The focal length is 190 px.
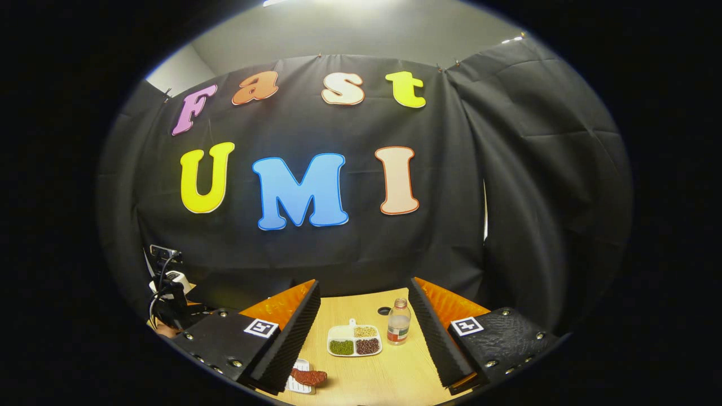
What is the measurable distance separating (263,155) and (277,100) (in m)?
0.28

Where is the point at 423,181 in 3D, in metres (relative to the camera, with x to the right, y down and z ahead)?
(0.256, -0.118, 0.712)

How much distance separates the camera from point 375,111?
65.7cm

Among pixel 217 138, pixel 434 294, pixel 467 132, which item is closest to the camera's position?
pixel 434 294

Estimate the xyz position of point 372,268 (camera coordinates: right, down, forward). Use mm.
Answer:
(43, 282, 690)

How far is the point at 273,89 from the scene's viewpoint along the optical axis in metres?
0.55

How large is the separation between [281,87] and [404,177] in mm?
707

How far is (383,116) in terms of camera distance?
2.180 ft

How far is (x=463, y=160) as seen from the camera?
2.243 feet

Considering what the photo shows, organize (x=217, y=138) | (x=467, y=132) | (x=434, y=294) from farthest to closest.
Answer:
1. (x=467, y=132)
2. (x=217, y=138)
3. (x=434, y=294)

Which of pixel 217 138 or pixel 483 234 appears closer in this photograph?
pixel 217 138

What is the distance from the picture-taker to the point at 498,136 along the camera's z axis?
542 mm

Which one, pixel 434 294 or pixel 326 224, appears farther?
pixel 326 224

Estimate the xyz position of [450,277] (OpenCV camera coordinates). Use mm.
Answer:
(417, 377, 708)

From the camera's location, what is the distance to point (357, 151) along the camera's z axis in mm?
659

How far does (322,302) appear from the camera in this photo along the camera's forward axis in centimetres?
61.3

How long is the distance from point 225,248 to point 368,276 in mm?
610

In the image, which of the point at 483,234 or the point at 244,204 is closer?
the point at 244,204

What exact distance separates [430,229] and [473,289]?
0.44 metres

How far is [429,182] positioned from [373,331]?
66.9 centimetres

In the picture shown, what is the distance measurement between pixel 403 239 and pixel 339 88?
31.01 inches

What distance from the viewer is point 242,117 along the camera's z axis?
20.79 inches

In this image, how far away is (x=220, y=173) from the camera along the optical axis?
20.68 inches
